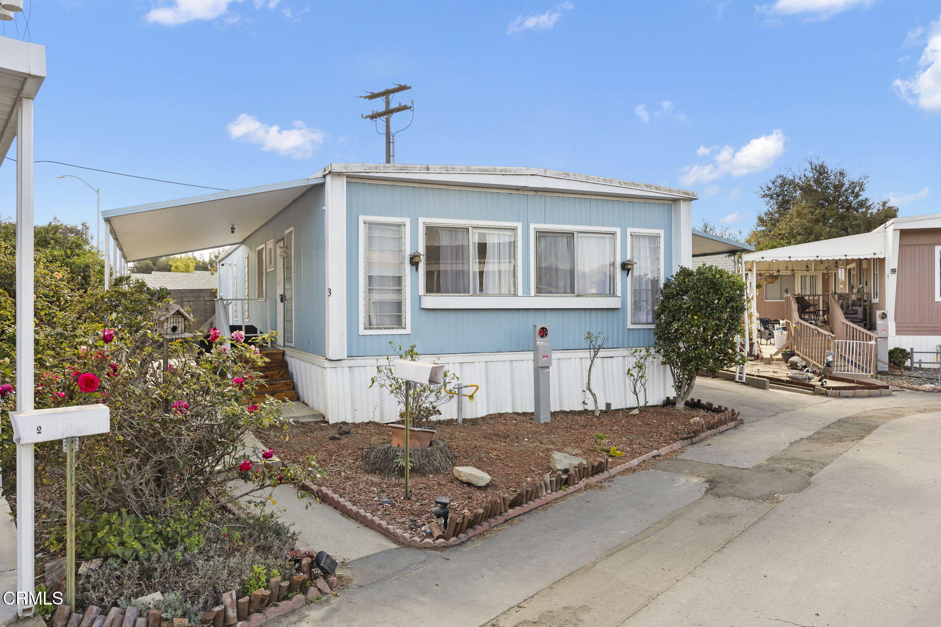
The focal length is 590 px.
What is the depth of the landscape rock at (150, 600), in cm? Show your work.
Edge pixels: (134, 603), (162, 594)
Real span ≈ 15.9 cm
Span in the image = √((162 - 134)² + (603 - 594)²) = 29 px
Depth = focal length × real span / span in the image = 590 × 15.9 / 29 = 323.5 cm
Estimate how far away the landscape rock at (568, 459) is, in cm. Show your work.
Edge pixels: (550, 455), (586, 462)
Real span ≈ 38.8 cm
Span in the image = √((586 - 550)² + (462 - 455)²) = 37 px
Depth = focal length × real span / span in the image = 590 × 38.8 / 37 = 618.7 cm
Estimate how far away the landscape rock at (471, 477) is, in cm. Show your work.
Edge pixels: (452, 469), (490, 481)
Real span ≈ 37.6 cm
Span in the image = √((490 - 452)² + (481 - 469)²) = 40 px
Depth = focal length × real span / span in the image = 590 × 37.6 / 40 = 554.6 cm
